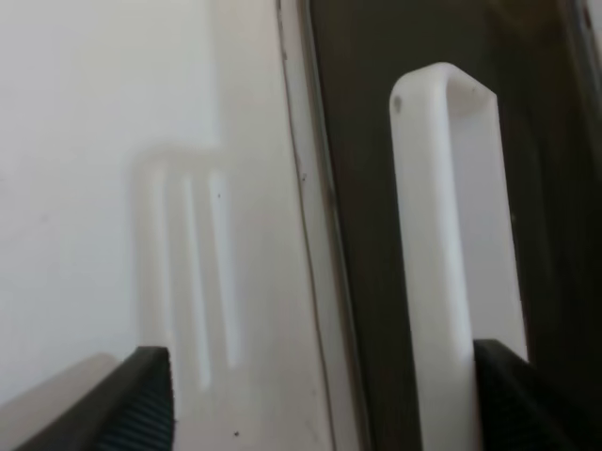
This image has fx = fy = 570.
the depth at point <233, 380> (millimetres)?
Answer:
approx. 145 millimetres
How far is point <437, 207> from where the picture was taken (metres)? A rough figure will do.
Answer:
approx. 0.11 metres
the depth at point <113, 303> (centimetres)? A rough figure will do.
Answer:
approx. 13 centimetres
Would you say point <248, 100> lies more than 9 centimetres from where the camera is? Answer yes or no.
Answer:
yes
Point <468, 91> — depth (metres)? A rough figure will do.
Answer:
approx. 0.13 metres
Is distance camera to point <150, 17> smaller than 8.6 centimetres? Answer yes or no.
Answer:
no
